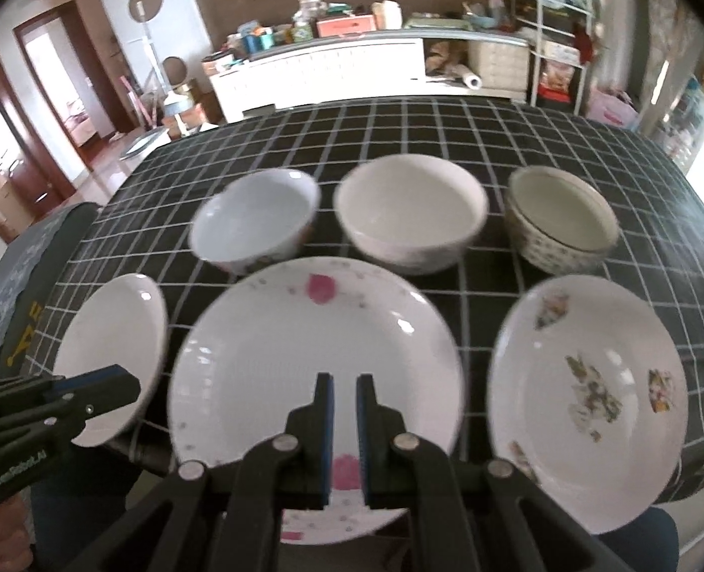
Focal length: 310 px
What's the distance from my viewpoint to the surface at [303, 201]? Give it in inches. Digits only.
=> 10.4
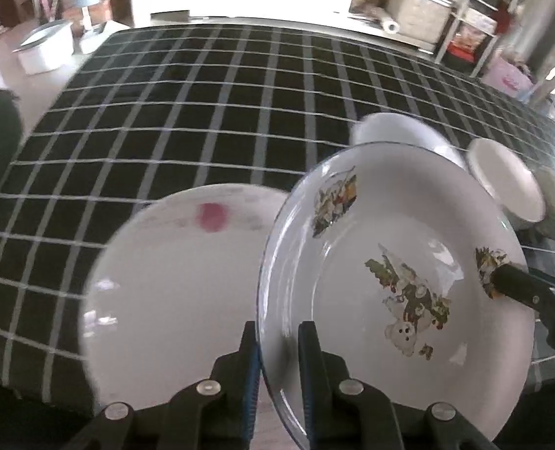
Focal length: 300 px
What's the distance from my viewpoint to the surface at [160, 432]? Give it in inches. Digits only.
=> 2.1
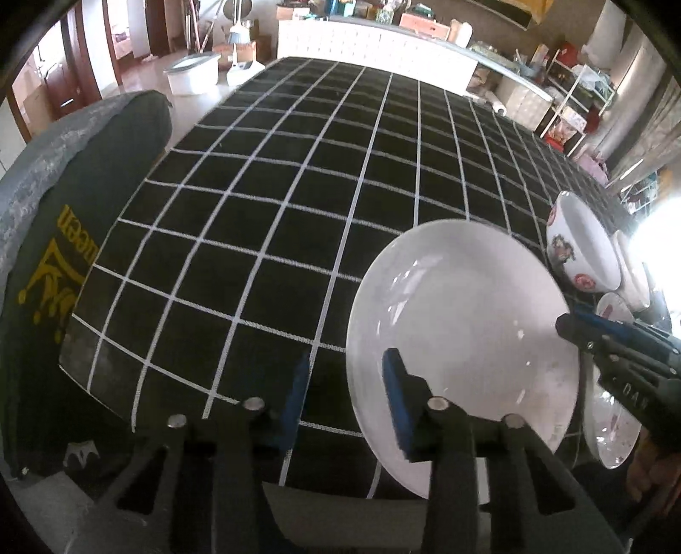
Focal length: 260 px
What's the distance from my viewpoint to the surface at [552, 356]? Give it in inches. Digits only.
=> 5.7
